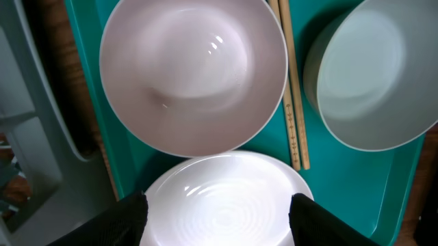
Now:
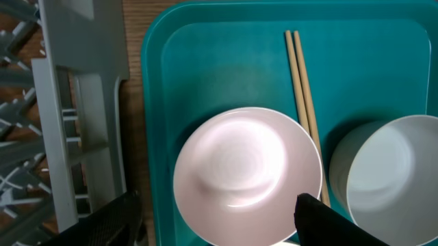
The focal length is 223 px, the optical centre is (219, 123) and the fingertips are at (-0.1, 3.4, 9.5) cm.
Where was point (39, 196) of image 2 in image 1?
out of view
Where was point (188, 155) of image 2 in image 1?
[127, 56]
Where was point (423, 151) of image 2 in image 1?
[415, 39]
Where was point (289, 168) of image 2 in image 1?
[255, 67]
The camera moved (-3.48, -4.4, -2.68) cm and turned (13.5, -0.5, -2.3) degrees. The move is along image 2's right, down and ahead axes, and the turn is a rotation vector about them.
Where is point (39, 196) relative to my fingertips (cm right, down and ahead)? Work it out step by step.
In image 1: out of view, so can't triangulate
Depth ≈ 19.7 cm
Right of the camera ≈ -16.1 cm
Down from the camera ≈ 6.5 cm
From the fingertips = (right, down, depth) - fingertips = (-16.1, 6.5, 19.7) - (-0.1, 3.4, 9.5) = (-16.0, 3.1, 10.2) cm
Between the fingers? no
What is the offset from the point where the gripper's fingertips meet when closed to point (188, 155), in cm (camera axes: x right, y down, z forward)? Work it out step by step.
In image 1: (127, 56)
Lens distortion: small
With the camera's turn undone = (127, 56) rotated by (-13.5, 0.5, 2.3) degrees = (135, 107)
Parallax in x = 135 - 188 = -53 px
Pixels from centre = 135 - 219 = -84 px
Depth = (focal length · move right - pixels from centre · move ahead) / parallax = (223 · (-3.48) - (-84) · (-2.68)) / (-53) = (-776.04 - 225.12) / (-53) = -1001.16 / (-53) = 18.9 cm
Right of the camera = (x - centre x) · depth / focal length = (188 - 219) · 18.9 / 223 = -2.6 cm
Down from the camera = (y - centre y) · depth / focal length = (155 - 123) · 18.9 / 223 = 2.7 cm
From the fingertips = (right, down, depth) - fingertips = (-2.6, 2.7, 18.9) - (-0.1, 3.4, 9.5) = (-2.5, -0.7, 9.4) cm
Between the fingers? no
